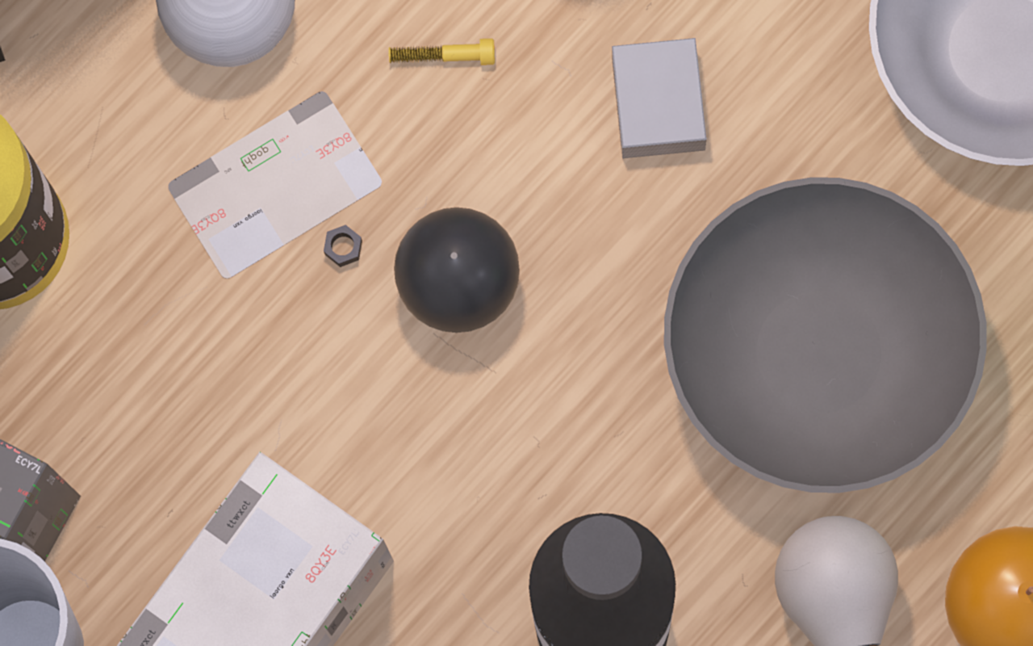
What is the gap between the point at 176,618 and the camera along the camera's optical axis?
1375 millimetres

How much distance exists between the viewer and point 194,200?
4.881ft

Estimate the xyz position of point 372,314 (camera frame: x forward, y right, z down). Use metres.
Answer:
(1.475, -0.066, -0.004)

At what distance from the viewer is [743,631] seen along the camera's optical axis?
144.1 centimetres

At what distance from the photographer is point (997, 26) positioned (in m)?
1.49

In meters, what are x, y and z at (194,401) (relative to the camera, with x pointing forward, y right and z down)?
(1.469, -0.147, 0.036)

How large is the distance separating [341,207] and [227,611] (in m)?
0.21

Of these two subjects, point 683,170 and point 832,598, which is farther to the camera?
point 683,170

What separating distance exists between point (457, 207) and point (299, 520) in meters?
0.16

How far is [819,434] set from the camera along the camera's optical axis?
4.767 ft

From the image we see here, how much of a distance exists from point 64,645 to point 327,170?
0.27m

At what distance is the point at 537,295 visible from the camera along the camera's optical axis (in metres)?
1.48

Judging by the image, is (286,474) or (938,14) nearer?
(286,474)

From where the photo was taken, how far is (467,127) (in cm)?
149.2

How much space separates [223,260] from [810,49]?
29.0 cm

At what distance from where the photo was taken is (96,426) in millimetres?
1468
